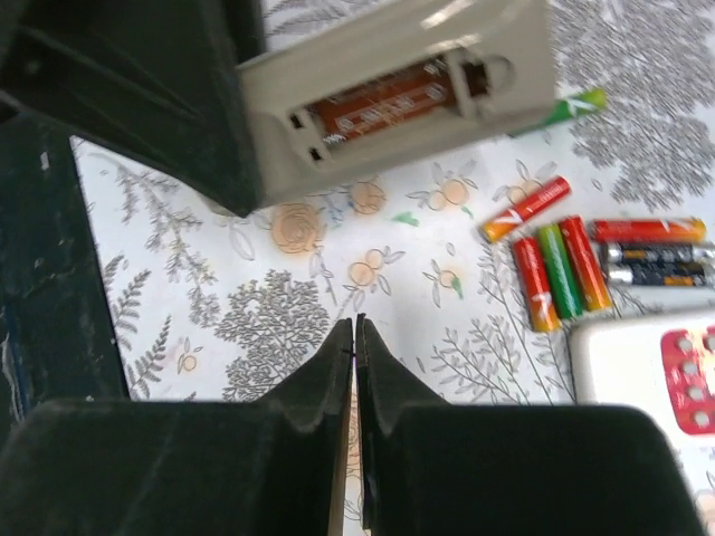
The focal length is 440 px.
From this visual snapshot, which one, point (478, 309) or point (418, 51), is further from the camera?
point (478, 309)

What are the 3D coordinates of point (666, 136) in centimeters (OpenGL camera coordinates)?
(14.2, 6.3, -20.0)

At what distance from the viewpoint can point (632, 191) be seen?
20.0 centimetres

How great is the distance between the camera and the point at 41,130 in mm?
271

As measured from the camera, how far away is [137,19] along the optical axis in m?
0.109

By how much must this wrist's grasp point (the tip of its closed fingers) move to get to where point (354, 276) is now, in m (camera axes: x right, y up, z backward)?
(0.000, 0.017, -0.070)

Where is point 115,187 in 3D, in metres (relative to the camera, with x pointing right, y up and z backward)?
(-0.140, 0.050, -0.251)

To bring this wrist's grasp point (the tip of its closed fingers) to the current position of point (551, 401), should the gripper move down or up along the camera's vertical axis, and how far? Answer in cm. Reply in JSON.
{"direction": "down", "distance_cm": 3.8}

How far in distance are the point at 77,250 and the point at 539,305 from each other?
0.829 ft

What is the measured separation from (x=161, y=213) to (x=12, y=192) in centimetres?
10.8

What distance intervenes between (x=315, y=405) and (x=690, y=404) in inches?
6.64

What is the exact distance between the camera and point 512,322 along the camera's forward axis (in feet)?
0.664

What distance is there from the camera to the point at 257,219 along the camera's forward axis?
232 mm

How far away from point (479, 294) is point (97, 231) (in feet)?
0.700

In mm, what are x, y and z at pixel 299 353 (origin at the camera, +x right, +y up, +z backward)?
(-29, -40, -219)

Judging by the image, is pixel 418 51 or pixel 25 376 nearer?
pixel 418 51

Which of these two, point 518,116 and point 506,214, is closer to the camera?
point 518,116

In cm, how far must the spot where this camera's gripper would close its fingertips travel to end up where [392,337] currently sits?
6.6

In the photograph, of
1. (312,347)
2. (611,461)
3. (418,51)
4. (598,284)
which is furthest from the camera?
(312,347)

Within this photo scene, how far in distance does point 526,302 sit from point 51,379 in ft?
0.853

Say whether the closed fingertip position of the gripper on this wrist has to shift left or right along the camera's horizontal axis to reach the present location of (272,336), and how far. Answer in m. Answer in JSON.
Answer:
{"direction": "left", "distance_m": 0.042}

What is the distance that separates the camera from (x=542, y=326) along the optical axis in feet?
0.626

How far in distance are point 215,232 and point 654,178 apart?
0.712ft

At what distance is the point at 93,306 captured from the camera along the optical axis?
0.248 m

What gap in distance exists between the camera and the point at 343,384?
0.298ft

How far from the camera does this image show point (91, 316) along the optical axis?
0.248 m

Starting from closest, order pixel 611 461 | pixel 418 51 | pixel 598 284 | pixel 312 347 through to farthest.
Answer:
pixel 611 461 → pixel 418 51 → pixel 598 284 → pixel 312 347
